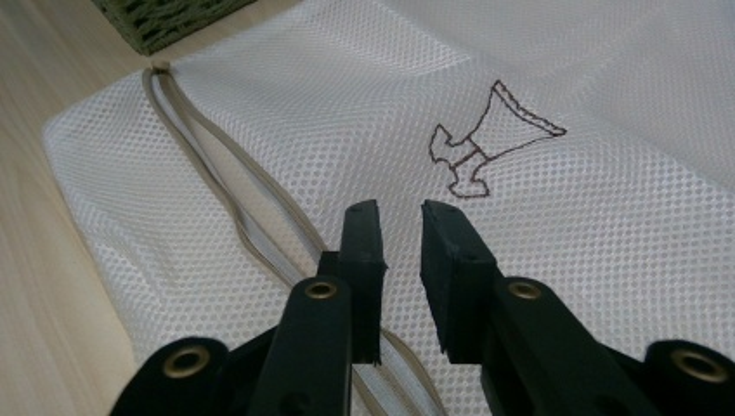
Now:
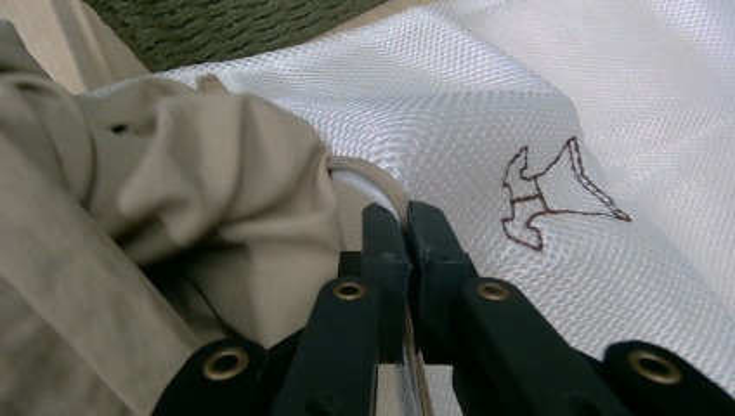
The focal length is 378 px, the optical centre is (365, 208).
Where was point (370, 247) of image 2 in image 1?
on the gripper
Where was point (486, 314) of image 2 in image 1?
on the gripper
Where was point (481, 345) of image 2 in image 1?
on the gripper
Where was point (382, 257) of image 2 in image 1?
on the gripper
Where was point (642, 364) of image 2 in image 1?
on the gripper
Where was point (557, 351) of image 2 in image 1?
on the gripper
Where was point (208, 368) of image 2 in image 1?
on the gripper
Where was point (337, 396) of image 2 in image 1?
on the gripper
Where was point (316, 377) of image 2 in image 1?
on the gripper
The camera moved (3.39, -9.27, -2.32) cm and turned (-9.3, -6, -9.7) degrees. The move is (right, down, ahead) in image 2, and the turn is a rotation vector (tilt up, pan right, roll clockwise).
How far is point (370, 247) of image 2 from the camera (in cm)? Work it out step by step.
Same point in image 1: it moves with the camera, so can't triangulate
Estimated depth ≈ 8.6 cm
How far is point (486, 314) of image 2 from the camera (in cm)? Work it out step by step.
Same point in image 1: it moves with the camera, so can't triangulate
Estimated depth ≈ 6.6 cm
